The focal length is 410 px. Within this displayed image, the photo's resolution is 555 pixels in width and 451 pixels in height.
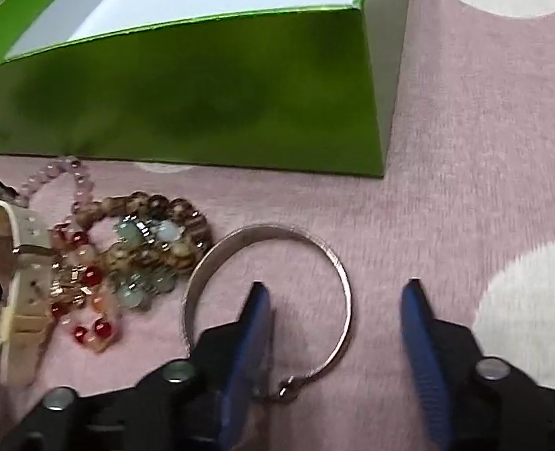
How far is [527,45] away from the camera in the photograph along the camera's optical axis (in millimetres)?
163

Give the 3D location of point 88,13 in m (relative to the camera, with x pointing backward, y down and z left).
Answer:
(-0.305, -0.180, 0.175)

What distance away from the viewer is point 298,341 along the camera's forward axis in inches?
5.17

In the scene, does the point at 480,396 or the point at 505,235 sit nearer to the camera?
the point at 480,396

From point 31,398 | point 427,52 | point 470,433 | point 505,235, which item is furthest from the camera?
point 427,52

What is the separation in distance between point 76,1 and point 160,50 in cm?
25.8

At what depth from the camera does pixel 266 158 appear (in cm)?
15.9

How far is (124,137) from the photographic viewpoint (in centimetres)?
17.3

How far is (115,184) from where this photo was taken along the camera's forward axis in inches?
7.51

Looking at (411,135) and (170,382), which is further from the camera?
(411,135)

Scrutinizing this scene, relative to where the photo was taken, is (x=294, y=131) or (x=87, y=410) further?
(x=294, y=131)

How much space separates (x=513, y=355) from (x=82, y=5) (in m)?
0.384

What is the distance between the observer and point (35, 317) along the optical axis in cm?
14.7

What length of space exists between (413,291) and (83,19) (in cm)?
34.5

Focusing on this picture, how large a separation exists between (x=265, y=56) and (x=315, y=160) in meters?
0.050

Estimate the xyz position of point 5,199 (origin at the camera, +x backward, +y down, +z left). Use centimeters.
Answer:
(-19.4, -1.0, 15.3)

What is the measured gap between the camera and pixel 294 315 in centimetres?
13.6

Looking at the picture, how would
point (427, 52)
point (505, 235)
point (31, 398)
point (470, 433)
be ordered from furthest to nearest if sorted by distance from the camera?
point (427, 52) > point (31, 398) > point (505, 235) > point (470, 433)

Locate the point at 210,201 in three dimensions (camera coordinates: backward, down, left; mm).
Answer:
(-168, -9, 28)

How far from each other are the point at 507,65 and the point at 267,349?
0.161 m

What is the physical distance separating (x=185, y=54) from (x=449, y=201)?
0.103 meters

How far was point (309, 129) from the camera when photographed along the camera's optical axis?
13.5cm

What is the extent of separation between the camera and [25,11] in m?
0.244
